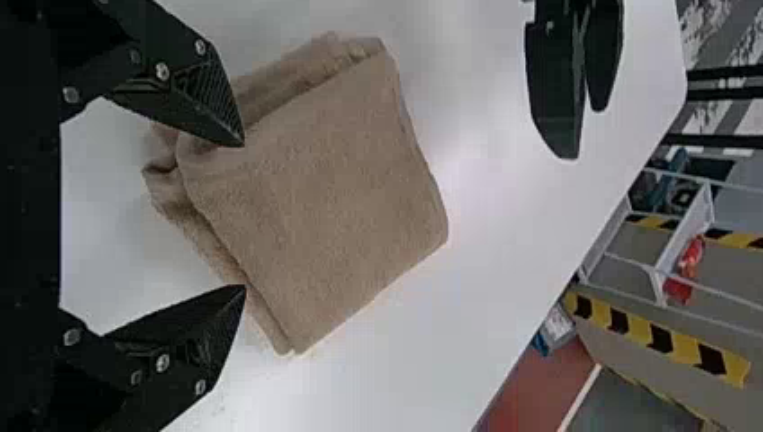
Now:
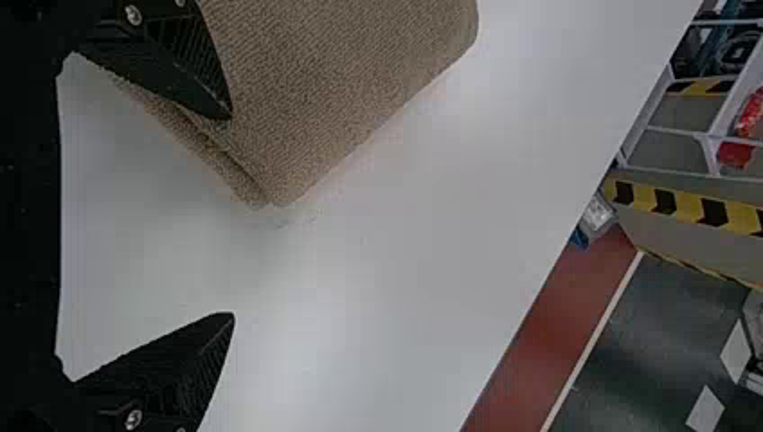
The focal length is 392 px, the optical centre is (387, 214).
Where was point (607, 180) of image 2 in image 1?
[568, 294]
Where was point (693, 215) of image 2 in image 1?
[643, 338]
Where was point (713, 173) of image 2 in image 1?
[660, 302]
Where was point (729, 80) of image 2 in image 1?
[676, 220]
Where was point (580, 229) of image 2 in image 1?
[541, 336]
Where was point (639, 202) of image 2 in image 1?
[597, 318]
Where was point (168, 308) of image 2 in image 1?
[195, 414]
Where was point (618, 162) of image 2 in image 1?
[579, 279]
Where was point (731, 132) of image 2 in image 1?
[675, 269]
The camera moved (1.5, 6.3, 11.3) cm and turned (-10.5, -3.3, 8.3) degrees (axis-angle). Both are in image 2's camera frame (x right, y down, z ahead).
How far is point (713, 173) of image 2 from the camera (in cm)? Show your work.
In image 1: (660, 302)
Lens distortion: small
With the camera's turn undone = (660, 302) rotated by (10.5, 3.3, -8.3) degrees = (695, 188)
Disparity in x = 695 - 713 = -18 px
Pixels from centre = 695 - 387 = 308 px
Depth = (focal length * move right - pixels from centre * move ahead) / disparity = (392 * 1.5 - 308 * 11.3) / (-18) = (588 - 3480.4) / (-18) = -2892.4 / (-18) = 160.7 cm
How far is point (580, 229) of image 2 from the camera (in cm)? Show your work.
In image 1: (541, 336)
Lens distortion: small
With the camera's turn undone = (541, 336) rotated by (10.5, 3.3, -8.3) degrees = (573, 238)
Disparity in y = 238 - 229 = 9 px, too small to triangulate
Depth by eye: about 191.9 cm
